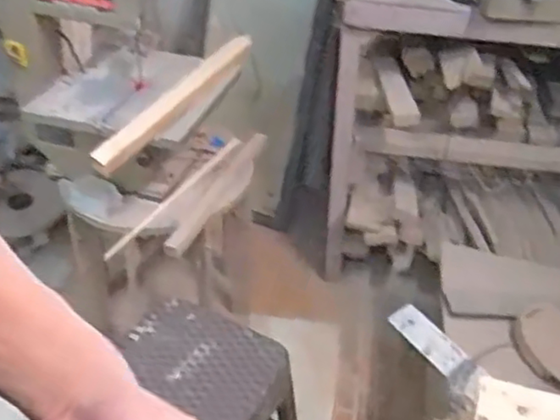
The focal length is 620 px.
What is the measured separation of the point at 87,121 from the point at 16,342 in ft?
2.498

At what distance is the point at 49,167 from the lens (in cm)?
135.5

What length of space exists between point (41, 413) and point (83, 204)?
99.1 cm

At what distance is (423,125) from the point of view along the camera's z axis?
1584mm

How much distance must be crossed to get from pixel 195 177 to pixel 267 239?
0.492 metres

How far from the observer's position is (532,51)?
4.419 feet

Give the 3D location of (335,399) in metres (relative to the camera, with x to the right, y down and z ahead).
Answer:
(0.149, 0.464, 1.597)

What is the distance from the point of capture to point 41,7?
3.661 feet

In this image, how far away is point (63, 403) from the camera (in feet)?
1.246

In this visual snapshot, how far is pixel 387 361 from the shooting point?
1675 mm

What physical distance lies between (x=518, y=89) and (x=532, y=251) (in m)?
0.512

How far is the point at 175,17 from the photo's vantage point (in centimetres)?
188.5

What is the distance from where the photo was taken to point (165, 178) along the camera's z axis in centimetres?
135.1

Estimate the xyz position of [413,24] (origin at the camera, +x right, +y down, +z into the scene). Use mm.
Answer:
(287, -399, 1265)

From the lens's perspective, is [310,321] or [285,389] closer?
[285,389]

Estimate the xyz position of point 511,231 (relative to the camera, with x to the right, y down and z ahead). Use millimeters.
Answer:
(676, 61, 1748)

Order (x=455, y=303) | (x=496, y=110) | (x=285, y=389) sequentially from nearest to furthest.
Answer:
1. (x=285, y=389)
2. (x=455, y=303)
3. (x=496, y=110)

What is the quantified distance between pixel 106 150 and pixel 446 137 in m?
0.807

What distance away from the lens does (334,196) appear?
172.5 centimetres

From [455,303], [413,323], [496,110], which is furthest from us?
[496,110]

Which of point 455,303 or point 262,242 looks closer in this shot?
point 455,303

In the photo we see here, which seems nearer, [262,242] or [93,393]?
[93,393]

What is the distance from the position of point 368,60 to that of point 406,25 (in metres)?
0.208
